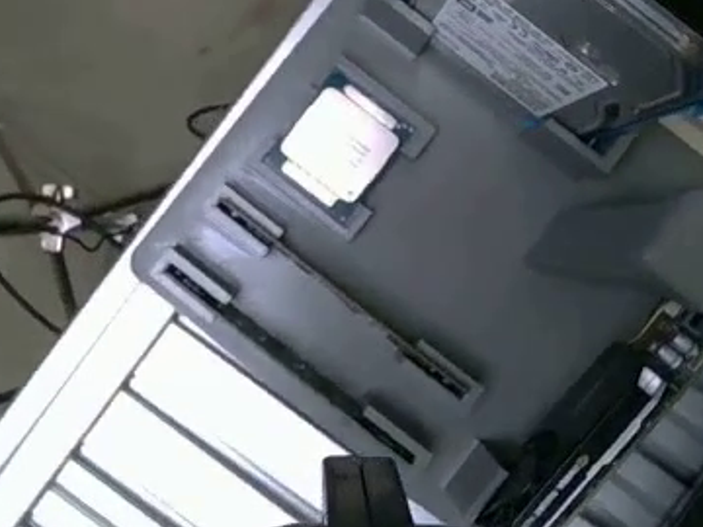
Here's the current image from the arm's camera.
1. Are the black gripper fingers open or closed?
The two fingers are closed, side by side.
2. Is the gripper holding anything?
No, the gripper doesn't appear to be holding anything.
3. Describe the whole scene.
A grey tray with raised holders carries a square, shiny processor, two long thin memory sticks and a boxy part with a printed label. Part of some computer hardware shows at the lower right, and a bright white slatted surface is at the lower left. Dark cables lie in the background on the left.
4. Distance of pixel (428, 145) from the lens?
35.6 centimeters
